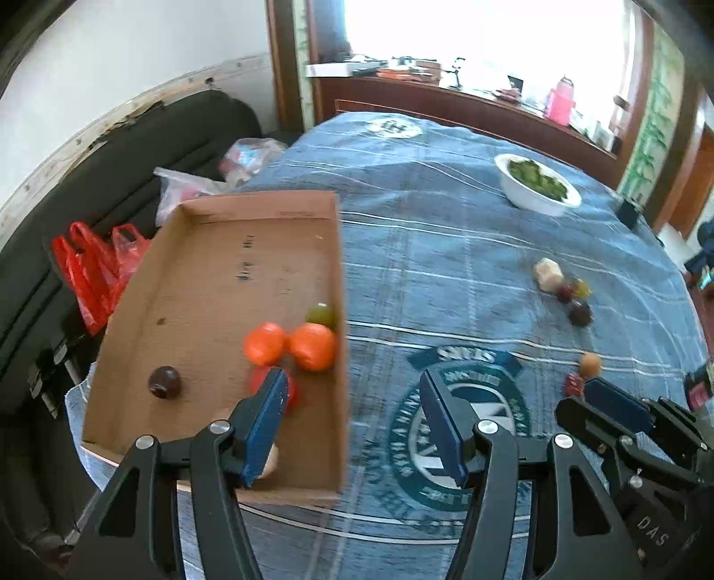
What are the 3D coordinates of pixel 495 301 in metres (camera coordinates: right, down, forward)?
(0.138, 0.000, 0.245)

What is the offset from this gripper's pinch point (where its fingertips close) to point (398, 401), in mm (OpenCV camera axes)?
(33, 38, 61)

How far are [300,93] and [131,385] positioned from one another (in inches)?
57.79

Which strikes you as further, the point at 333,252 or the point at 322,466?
the point at 333,252

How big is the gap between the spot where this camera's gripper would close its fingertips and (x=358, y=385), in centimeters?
7.5

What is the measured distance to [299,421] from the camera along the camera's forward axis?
7.02 inches

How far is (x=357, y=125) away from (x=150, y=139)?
0.806 metres

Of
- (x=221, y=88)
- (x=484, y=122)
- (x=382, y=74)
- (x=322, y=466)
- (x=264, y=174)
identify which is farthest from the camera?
(x=221, y=88)

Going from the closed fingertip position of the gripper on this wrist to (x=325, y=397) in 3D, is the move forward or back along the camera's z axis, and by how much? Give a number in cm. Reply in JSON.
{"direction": "forward", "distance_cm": 6.0}

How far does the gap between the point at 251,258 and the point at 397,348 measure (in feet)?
0.564

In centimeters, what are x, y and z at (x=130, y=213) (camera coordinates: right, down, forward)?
(-78.2, -31.2, 69.1)

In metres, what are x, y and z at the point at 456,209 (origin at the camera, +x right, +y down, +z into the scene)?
(0.134, -0.121, 0.329)

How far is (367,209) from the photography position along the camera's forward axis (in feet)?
1.080

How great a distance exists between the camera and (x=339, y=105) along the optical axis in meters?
0.924

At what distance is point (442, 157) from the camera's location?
1.450ft

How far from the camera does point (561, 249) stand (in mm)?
294

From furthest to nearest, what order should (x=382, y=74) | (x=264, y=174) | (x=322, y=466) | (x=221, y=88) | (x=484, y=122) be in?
(x=221, y=88)
(x=382, y=74)
(x=484, y=122)
(x=264, y=174)
(x=322, y=466)

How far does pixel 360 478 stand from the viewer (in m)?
0.159

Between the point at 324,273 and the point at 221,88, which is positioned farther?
the point at 221,88

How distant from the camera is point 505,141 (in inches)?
19.78

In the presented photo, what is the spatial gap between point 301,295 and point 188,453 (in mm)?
188

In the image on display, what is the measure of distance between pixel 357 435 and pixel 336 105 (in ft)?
3.885

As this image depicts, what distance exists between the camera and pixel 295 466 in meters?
0.159

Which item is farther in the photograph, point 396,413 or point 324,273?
point 324,273

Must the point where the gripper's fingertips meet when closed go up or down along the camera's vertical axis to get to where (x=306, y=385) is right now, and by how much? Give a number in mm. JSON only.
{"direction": "down", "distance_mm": 27}

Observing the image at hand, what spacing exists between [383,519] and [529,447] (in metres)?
0.126

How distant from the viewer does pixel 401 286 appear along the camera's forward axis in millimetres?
258
